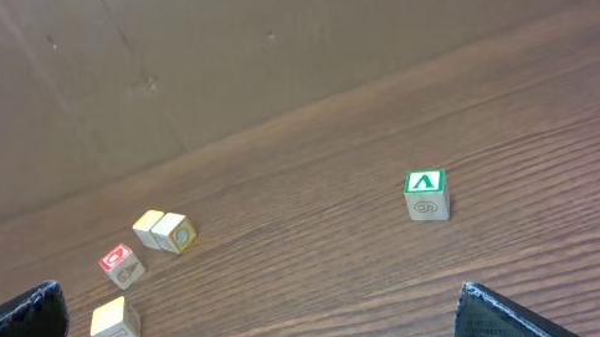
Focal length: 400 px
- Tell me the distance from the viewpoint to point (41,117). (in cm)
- approximately 58.9 centimeters
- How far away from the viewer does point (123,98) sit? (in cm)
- approximately 58.8 centimeters
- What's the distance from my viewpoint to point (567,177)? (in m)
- approximately 0.333 meters
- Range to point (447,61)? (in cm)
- approximately 57.3 centimeters
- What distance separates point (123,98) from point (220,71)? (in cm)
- approximately 15.6 centimeters
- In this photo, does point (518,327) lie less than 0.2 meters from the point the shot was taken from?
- yes
